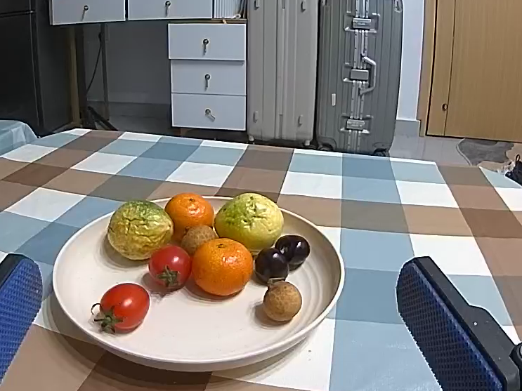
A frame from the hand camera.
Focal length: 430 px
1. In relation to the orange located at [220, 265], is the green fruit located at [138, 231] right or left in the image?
left
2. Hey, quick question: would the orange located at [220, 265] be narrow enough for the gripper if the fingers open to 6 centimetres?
yes
